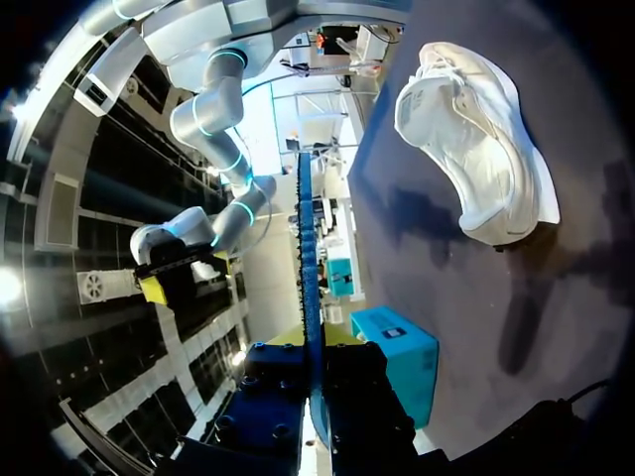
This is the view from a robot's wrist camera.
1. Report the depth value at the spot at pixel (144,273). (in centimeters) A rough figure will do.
It's 20 centimeters away.
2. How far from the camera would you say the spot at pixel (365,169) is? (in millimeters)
It's about 754 millimeters away.
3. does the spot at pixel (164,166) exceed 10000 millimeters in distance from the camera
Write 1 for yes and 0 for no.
0
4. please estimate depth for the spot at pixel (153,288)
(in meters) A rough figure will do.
Depth: 0.17 meters.
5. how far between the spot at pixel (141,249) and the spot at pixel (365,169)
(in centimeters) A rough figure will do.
The distance is about 75 centimeters.
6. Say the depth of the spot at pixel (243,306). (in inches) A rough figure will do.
Approximately 312 inches.
